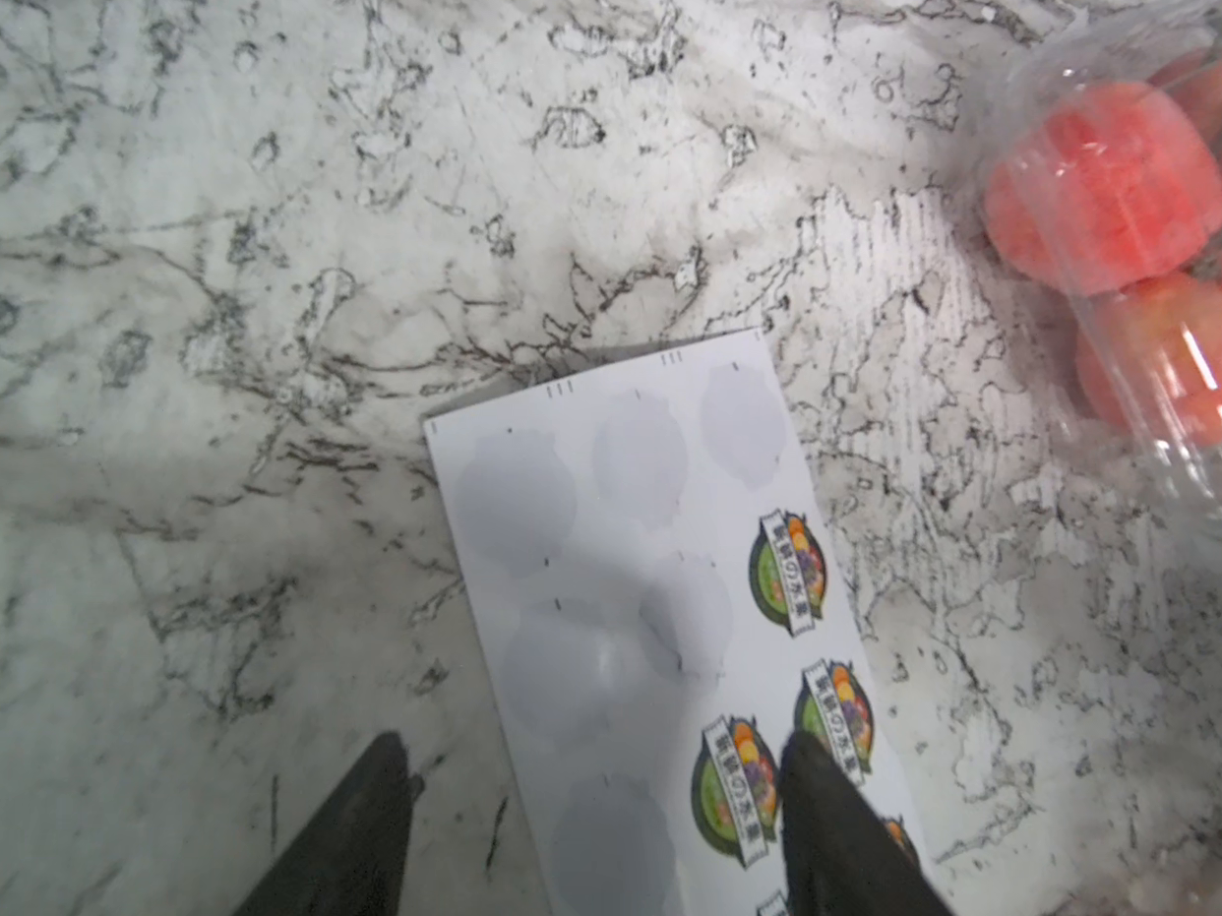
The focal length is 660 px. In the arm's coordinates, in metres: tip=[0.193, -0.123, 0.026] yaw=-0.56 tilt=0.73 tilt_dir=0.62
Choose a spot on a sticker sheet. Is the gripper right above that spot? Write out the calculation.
Sticker sheet: pixel (654, 580)
Spot straight below the gripper: (548, 729)
Error right in the picture ≈ 0.021 m
Error up in the picture ≈ 0.023 m
Picture right, in the arm's axes = (cos(yaw), sin(yaw)) = (cos(-0.56), sin(-0.56)) = (0.847, -0.531)
Picture up, in the arm's axes = (-sin(yaw), cos(yaw)) = (0.531, 0.847)
Move = error right × picture right + error up × picture up = 0.021 × (0.847, -0.531) + 0.023 × (0.531, 0.847) = (0.030, 0.008) m
Goal = tip + move = (0.193, -0.123) + (0.030, 0.008) = (0.223, -0.115) m
Distance to move = √(0.030² + 0.008²) = 0.031 m
Lined up (within 0.02 m)? 0.031 ≥ 0.02, so no
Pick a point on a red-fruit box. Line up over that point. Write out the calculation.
Red-fruit box: pixel (1180, 177)
Spot straight below the gripper: (548, 729)
Error right in the picture ≈ 0.114 m
Error up in the picture ≈ 0.093 m
Picture right, in the arm's axes = (cos(yaw), sin(yaw)) = (cos(-0.56), sin(-0.56)) = (0.847, -0.531)
Picture up, in the arm's axes = (-sin(yaw), cos(yaw)) = (0.531, 0.847)
Move = error right × picture right + error up × picture up = 0.114 × (0.847, -0.531) + 0.093 × (0.531, 0.847) = (0.146, 0.018) m
Goal = tip + move = (0.193, -0.123) + (0.146, 0.018) = (0.339, -0.105) m
Distance to move = √(0.146² + 0.018²) = 0.147 m
Lined up already (within 0.02 m)? 0.147 ≥ 0.02, so no
